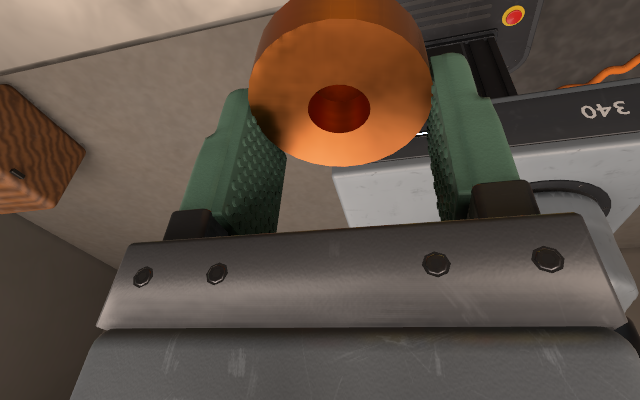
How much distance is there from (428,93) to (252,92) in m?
0.05

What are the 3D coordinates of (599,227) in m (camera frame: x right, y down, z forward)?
(0.252, 0.025, 0.312)

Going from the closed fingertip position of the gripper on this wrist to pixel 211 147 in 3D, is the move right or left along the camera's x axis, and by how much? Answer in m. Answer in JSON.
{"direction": "left", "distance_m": 0.043}

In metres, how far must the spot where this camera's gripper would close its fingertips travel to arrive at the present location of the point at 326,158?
0.02

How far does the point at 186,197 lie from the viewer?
0.10 m

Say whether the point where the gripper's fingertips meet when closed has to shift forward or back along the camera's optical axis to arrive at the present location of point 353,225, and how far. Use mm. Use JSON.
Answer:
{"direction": "forward", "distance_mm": 285}

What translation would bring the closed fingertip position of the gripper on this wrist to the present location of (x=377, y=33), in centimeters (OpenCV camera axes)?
(0.5, -1.2, -3.8)

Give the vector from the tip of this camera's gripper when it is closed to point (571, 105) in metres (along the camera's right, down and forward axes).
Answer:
(0.219, -0.055, 0.187)

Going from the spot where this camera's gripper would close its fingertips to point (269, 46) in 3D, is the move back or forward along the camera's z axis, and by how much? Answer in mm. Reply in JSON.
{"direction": "back", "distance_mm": 33}

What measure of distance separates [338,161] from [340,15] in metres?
0.06

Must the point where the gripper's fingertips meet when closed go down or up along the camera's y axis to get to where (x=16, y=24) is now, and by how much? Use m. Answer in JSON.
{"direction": "up", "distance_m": 0.136}

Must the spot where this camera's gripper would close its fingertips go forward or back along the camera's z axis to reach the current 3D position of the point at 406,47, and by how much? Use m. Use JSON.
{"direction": "back", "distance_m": 0.035}

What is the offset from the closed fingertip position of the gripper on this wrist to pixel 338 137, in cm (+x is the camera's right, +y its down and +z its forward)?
(-0.3, 1.0, -0.7)

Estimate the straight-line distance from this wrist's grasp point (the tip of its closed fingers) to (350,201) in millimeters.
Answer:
246

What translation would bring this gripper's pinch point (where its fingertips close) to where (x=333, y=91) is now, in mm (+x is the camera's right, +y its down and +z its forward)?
(-5, -8, -4)

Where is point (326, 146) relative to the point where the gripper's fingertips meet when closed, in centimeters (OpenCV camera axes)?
(-0.7, 1.2, -0.3)

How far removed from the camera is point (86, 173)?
6.057ft

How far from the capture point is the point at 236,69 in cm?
126.3

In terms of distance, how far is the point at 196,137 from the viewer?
5.159ft

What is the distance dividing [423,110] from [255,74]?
0.174ft
